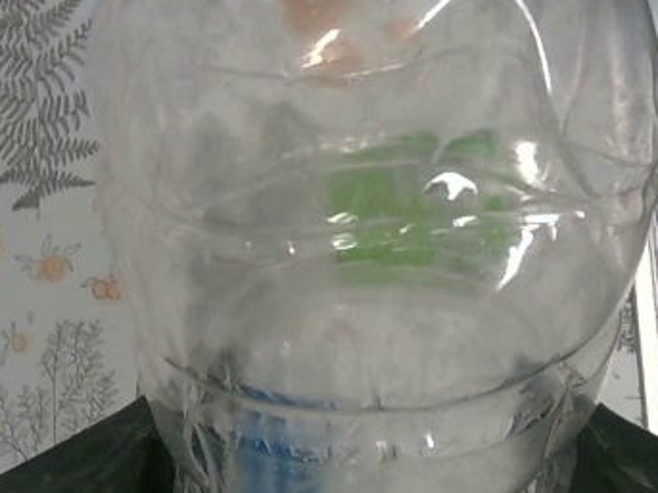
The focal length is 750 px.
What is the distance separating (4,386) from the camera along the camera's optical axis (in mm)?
394

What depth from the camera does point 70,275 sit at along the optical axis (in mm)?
398

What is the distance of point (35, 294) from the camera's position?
1.312 ft

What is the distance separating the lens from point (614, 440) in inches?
3.77

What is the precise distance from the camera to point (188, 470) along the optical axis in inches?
4.37

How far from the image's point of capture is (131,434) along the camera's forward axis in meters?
0.102

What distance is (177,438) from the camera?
10.8cm

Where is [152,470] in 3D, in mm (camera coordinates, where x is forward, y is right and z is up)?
(99, -23, -30)

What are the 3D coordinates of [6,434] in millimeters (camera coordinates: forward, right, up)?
(389, -165, -97)

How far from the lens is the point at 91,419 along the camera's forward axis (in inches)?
15.02

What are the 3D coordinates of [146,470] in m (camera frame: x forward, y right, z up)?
(0.096, -0.023, -0.029)

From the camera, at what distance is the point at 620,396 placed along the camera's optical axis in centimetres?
33.5
